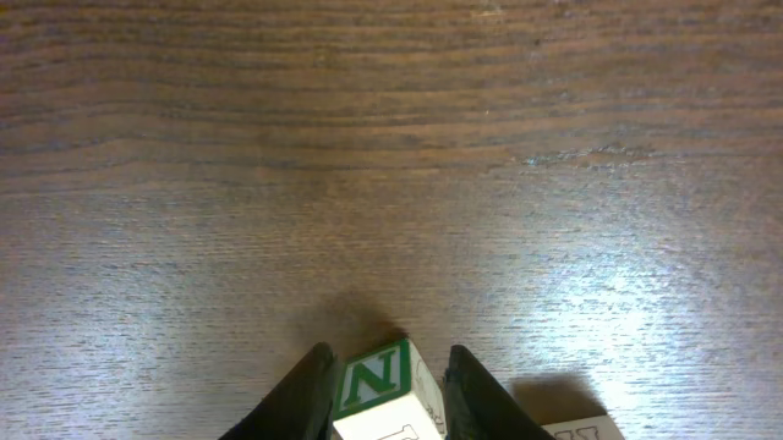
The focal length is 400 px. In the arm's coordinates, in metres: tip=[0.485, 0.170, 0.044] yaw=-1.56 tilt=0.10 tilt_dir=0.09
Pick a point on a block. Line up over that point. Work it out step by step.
Block: at (389, 399)
Spot straight below the gripper: (389, 270)
Offset right in the image ≈ 0.001 m
Offset up in the image ≈ -0.028 m
Image right, in the arm's axes = (cos(yaw), sin(yaw)) = (cos(-1.56), sin(-1.56)) = (0.011, -1.000)
Image up, in the arm's axes = (-sin(yaw), cos(yaw)) = (1.000, 0.011)
Move = offset right × image right + offset up × image up = 0.001 × (0.011, -1.000) + (-0.028) × (1.000, 0.011) = (-0.028, -0.001) m
Target = tip + move = (0.485, 0.170) + (-0.028, -0.001) = (0.457, 0.169) m
Length of the move = √((-0.028)² + (-0.001)²) = 0.028 m
Lined up already (within 0.02 m)? 0.028 ≥ 0.02, so no
